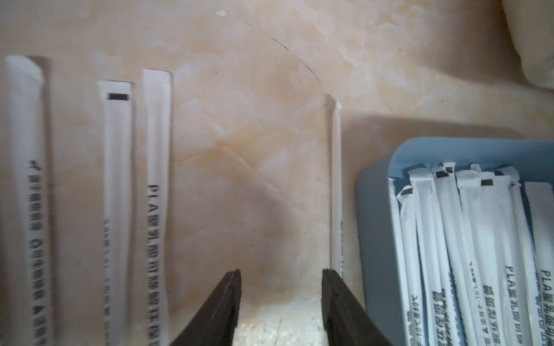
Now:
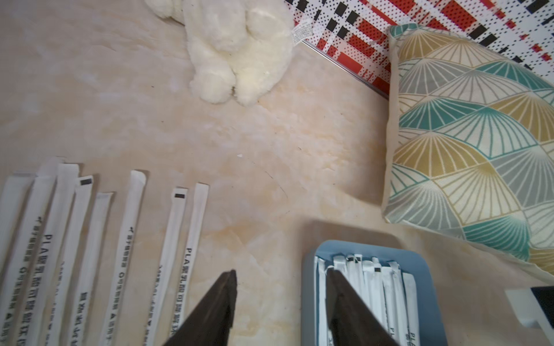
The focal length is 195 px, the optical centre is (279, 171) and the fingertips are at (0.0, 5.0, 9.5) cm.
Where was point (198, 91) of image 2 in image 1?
out of view
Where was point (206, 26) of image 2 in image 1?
out of view
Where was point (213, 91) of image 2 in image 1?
out of view
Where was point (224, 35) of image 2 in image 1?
out of view
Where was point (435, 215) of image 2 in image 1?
out of view
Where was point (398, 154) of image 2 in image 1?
out of view
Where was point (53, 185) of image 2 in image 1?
out of view
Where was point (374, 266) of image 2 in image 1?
[481, 177]
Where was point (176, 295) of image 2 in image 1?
[146, 262]
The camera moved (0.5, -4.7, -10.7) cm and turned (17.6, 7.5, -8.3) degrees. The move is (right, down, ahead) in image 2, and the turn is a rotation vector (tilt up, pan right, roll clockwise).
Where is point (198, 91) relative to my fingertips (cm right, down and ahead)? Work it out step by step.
Same point in image 1: out of view, so can't triangulate
Depth by eye ~ 24.9 cm
Right of the camera ~ -10.4 cm
Down from the camera ~ -9.5 cm
Offset = (right, down, depth) - fingertips = (-10.4, -9.5, 24.9) - (0.0, 5.0, 9.5) = (-10.4, -14.5, 15.4) cm
Is that point where the fingertips would close? no
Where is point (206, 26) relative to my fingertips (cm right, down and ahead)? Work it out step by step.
Same point in image 1: out of view, so can't triangulate
Depth by eye ~ 20.3 cm
Right of the camera ~ -7.7 cm
Down from the camera ~ -14.2 cm
Offset = (right, down, depth) - fingertips = (-7.7, -14.2, 20.3) - (0.0, 5.0, 9.5) = (-7.7, -19.2, 10.8) cm
Is that point where the fingertips would close? no
